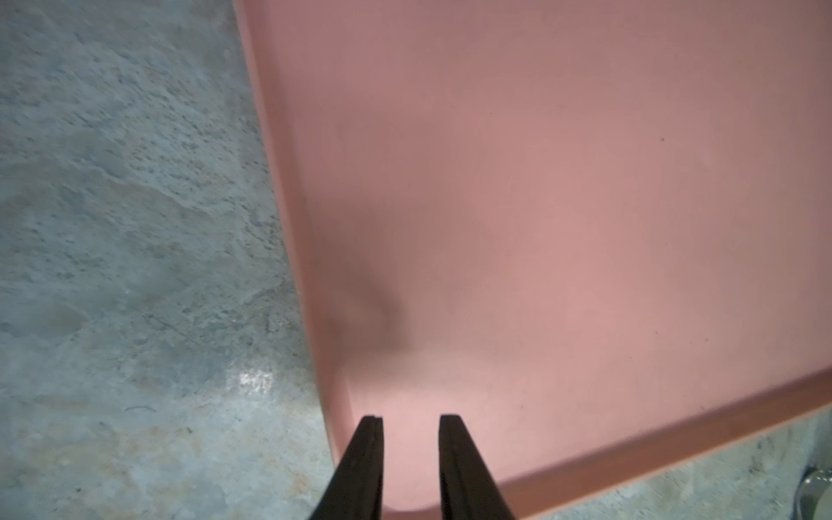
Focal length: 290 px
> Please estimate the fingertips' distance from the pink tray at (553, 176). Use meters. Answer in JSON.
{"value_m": 0.106}
